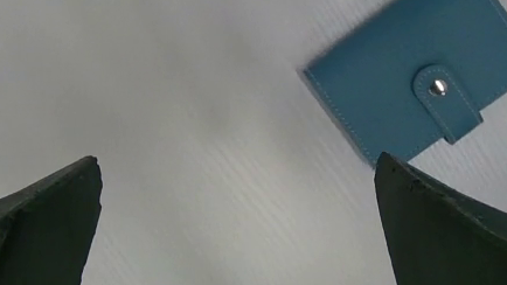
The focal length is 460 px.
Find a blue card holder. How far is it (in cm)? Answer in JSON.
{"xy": [408, 82], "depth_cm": 25.2}
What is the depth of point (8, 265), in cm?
8.9
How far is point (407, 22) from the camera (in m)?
0.250
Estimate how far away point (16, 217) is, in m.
0.093
